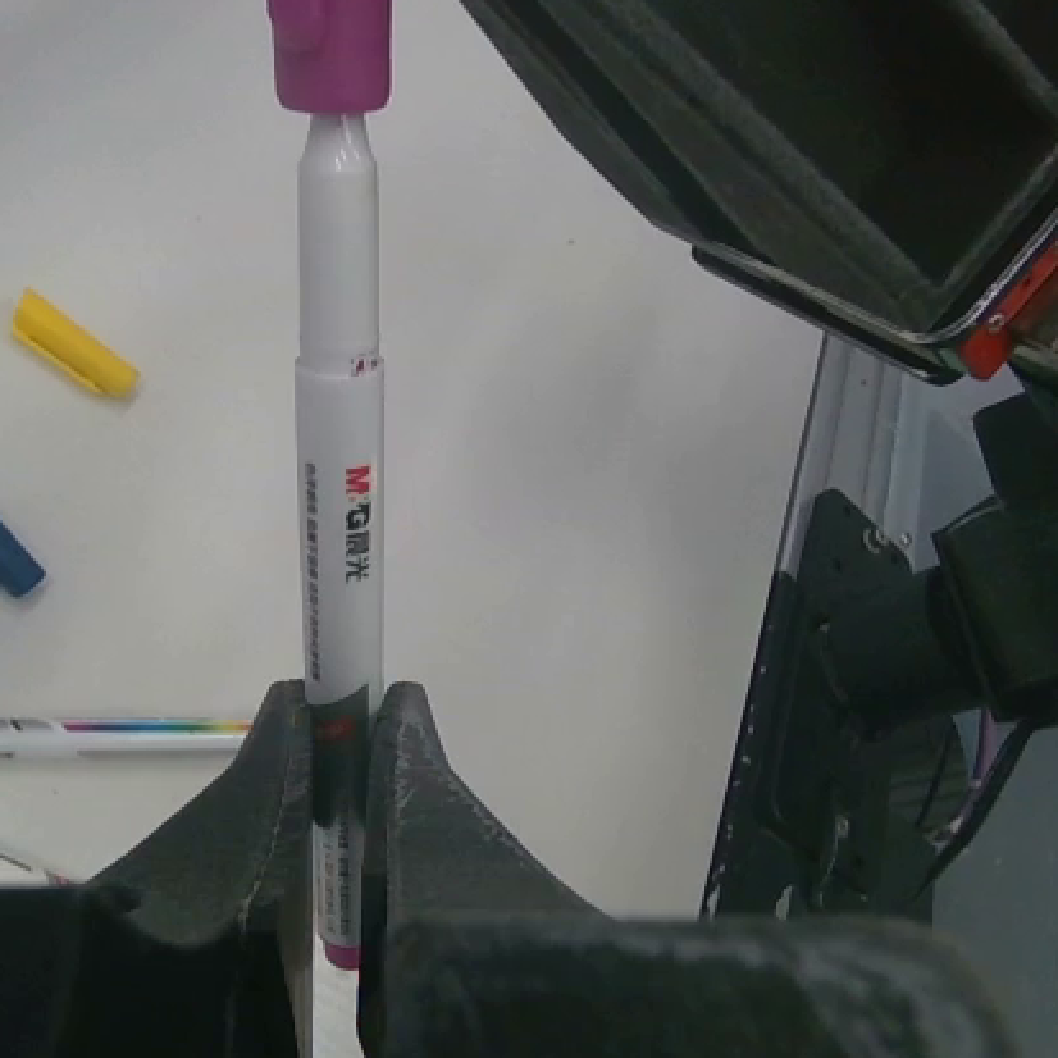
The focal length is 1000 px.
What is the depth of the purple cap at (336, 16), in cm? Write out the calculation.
Real size ≈ 1.1 cm
Endpoints: (270, 16), (390, 16)
Size in pixels = 390 - 270 = 120 px
Depth = focal length · real size / size in pixels = 1000 · 1.1 / 120 = 9.2 cm
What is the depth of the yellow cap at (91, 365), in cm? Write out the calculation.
Real size ≈ 4.2 cm
Endpoints: (17, 308), (133, 397)
Size in pixels = √((133 - 17)² + (397 - 308)²) = 146 px
Depth = focal length · real size / size in pixels = 1000 · 4.2 / 146 = 28.8 cm
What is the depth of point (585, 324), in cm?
46.7
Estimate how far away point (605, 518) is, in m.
0.424
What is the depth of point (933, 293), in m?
0.099
